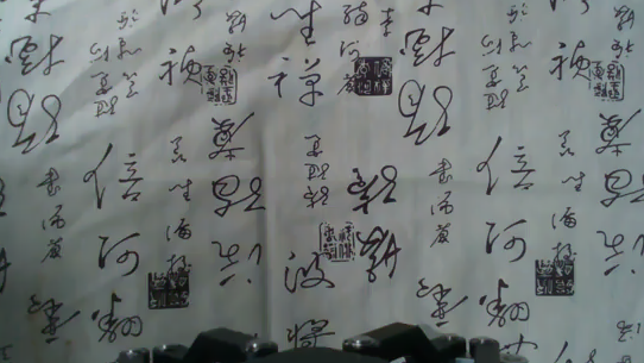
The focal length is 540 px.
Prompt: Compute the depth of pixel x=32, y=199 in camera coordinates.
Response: 419mm

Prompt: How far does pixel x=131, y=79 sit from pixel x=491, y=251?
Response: 314mm

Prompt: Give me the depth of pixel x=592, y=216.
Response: 429mm

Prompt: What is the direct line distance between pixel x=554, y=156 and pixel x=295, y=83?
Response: 213mm

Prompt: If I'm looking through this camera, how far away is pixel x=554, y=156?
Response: 428mm

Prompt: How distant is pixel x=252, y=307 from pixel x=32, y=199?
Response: 191mm

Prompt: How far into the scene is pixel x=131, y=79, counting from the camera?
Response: 420mm

